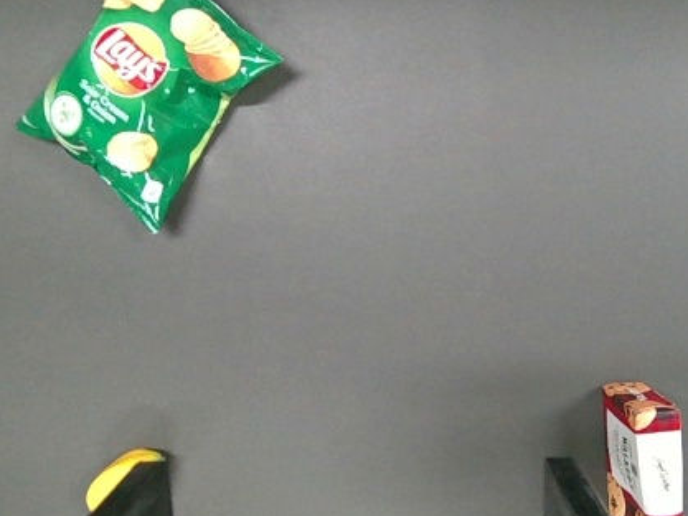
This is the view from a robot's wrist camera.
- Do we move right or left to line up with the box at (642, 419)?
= right
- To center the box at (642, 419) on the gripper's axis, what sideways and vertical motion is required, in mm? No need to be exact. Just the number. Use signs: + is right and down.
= 220, 147
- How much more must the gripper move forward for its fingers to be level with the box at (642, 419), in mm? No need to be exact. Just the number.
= 355
